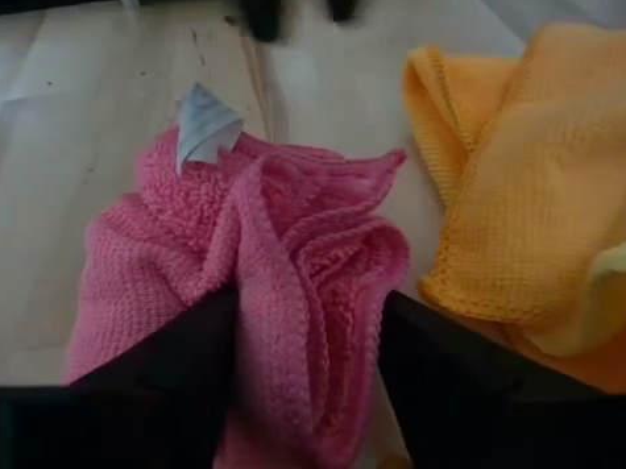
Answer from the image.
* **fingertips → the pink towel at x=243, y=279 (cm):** 2.6
